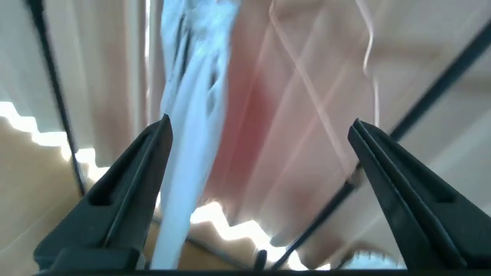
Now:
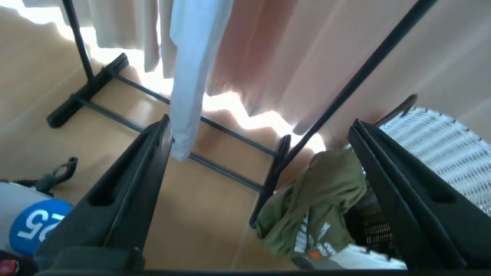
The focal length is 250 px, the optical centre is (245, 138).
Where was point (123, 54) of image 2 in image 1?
hidden
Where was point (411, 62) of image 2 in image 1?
[356, 203]
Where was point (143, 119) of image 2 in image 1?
hidden
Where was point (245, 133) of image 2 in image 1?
[224, 247]
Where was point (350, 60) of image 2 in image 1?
[307, 198]
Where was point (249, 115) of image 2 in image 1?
[230, 224]
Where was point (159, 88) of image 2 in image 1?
hidden
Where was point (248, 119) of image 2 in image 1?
[229, 229]
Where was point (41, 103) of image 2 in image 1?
[37, 226]
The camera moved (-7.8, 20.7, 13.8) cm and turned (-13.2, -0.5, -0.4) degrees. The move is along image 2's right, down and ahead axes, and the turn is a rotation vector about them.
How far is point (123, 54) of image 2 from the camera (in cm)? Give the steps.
In image 1: hidden, so can't triangulate
Depth by eye ~ 91.2 cm
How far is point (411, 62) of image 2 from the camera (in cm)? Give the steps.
In image 1: (356, 203)
Lens distortion: small
With the camera's turn undone = (356, 203) rotated by (13.2, 0.5, 0.4) degrees = (355, 145)
Parallax in y = 145 - 62 = 83 px
Pixels from centre = 145 - 138 = 7 px
Depth = (focal length * move down - pixels from centre * move ahead) / parallax = (250 * 20.7 - 7 * 13.8) / 83 = (5175 - 96.6) / 83 = 5078.4 / 83 = 61.2 cm
